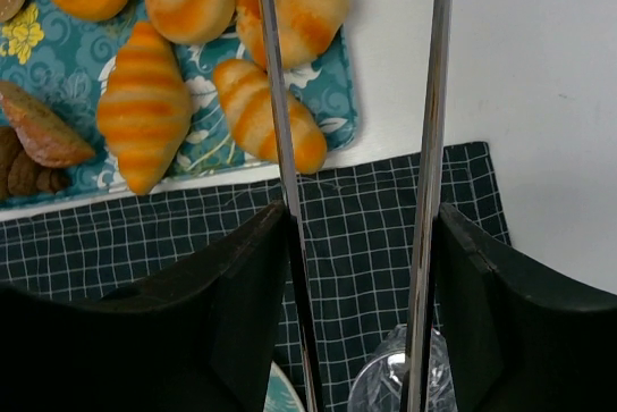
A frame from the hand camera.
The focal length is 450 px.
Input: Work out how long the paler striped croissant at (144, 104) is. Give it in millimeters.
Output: 120 mm
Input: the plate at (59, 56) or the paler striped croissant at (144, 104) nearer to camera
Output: The paler striped croissant
